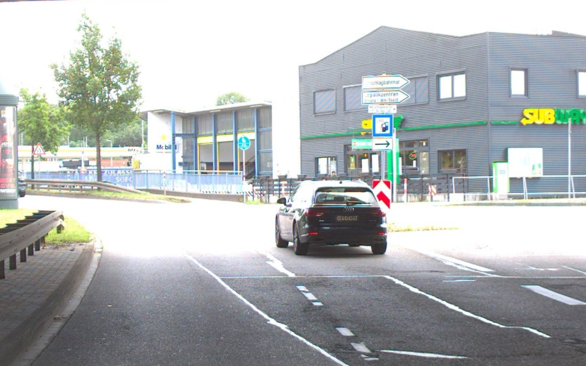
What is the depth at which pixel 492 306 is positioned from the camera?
64.0 feet

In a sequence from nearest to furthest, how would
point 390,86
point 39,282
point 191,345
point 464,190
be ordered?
point 191,345 < point 39,282 < point 390,86 < point 464,190

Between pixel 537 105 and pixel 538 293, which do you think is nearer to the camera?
pixel 538 293

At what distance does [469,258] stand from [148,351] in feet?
51.3

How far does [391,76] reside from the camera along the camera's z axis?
40.8 metres

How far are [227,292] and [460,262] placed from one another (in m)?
7.70

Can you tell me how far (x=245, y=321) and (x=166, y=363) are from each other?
13.8ft

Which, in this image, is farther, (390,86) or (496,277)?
(390,86)

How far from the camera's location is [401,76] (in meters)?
40.7

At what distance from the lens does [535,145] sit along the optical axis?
6910cm

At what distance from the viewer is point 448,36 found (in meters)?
72.5

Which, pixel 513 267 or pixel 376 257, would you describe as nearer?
pixel 513 267

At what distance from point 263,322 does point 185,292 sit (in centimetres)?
424

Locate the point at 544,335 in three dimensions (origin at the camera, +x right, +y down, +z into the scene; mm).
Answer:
(2601, 1568, 16212)

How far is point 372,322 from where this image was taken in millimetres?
17625

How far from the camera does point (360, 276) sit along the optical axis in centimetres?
2414

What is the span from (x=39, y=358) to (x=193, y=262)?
46.5 ft

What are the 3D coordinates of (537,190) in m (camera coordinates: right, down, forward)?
(9.47, 0.28, 60.92)

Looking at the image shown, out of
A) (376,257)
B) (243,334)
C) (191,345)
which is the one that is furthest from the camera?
(376,257)

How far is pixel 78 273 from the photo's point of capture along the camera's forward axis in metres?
22.9

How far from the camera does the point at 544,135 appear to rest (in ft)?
229

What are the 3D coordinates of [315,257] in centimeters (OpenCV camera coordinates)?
(42, 140, 2938)

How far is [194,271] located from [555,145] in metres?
46.6
